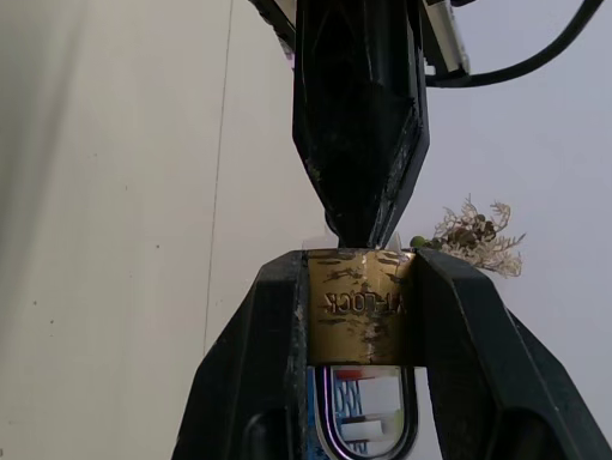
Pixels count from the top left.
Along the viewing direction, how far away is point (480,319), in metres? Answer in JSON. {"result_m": 0.068}
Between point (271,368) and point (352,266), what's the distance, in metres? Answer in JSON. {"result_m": 0.034}
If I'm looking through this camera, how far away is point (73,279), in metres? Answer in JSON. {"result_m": 0.241}
